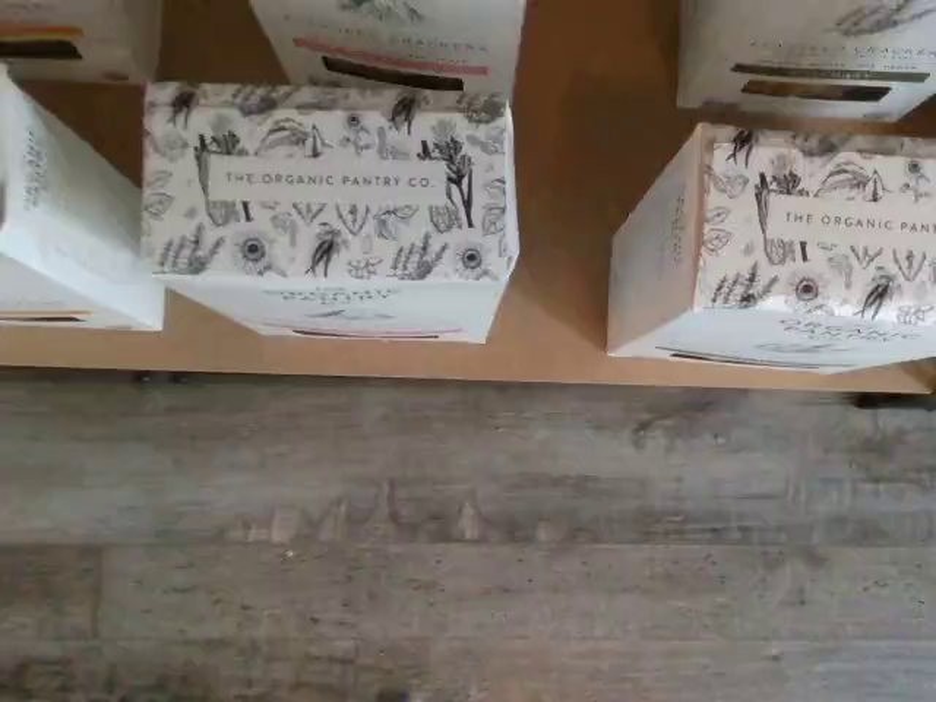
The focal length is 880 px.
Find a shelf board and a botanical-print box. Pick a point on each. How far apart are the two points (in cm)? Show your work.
Shelf board: pixel (600, 120), depth ≈ 48.2 cm
Botanical-print box: pixel (332, 212), depth ≈ 28.7 cm
Gap in the image plane ≈ 14.1 cm
Depth gap = 48.2 - 28.7 = 19.5 cm
Distance = sqrt(gap in the image plane^2 + depth gap^2) = sqrt(14.1^2 + 19.5^2) = 24.1 cm
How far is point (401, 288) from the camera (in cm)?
30.0
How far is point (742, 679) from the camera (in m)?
0.524
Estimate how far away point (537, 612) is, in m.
0.523
